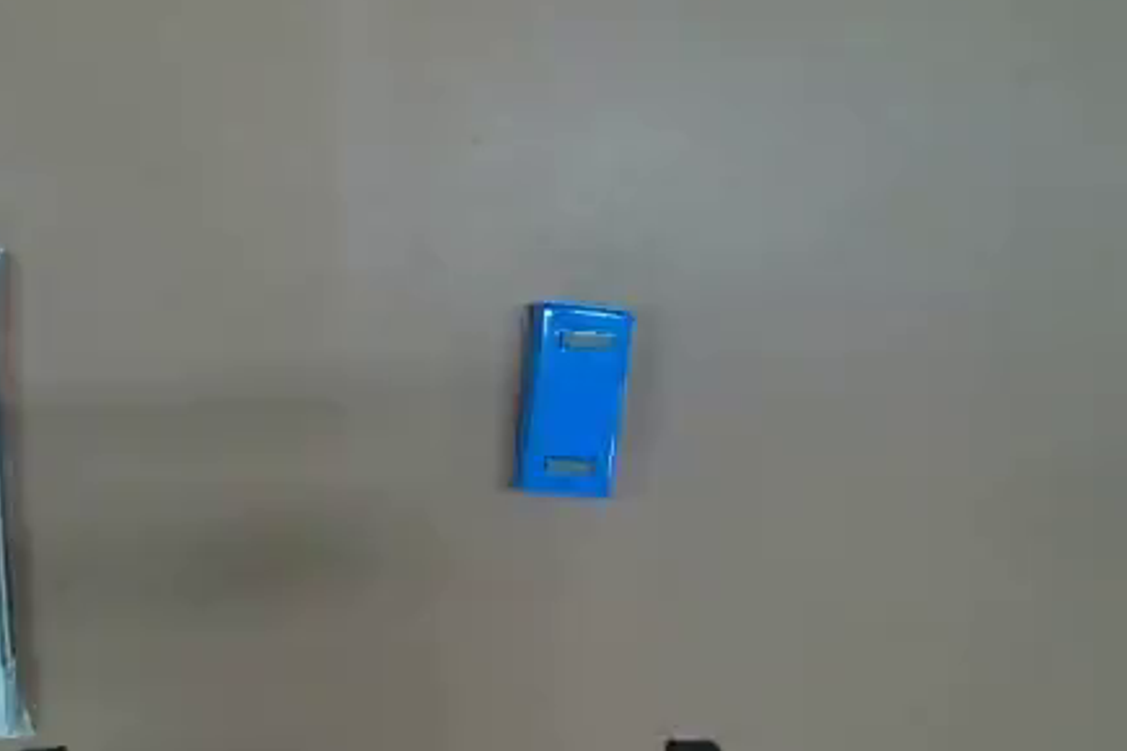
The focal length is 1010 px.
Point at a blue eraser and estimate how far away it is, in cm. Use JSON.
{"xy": [576, 356], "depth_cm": 55.8}
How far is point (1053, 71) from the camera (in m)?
0.571
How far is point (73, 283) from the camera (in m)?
0.589
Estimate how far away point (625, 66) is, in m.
0.572
